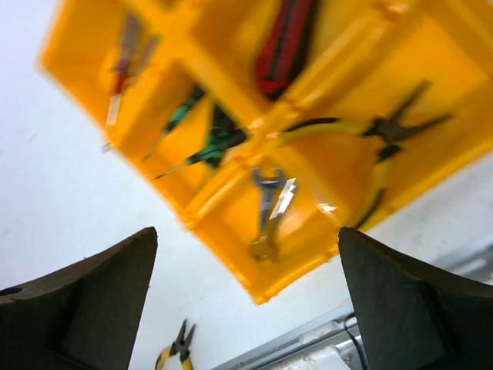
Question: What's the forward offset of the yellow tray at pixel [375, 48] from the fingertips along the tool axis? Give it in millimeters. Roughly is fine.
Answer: That'd be 140 mm.

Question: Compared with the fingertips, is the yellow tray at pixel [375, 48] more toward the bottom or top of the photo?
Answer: The yellow tray at pixel [375, 48] is nearer the top of the photo than the fingertips.

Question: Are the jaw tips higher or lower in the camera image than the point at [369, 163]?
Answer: The jaw tips are lower in the camera image.

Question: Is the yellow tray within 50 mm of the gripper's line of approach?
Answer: no

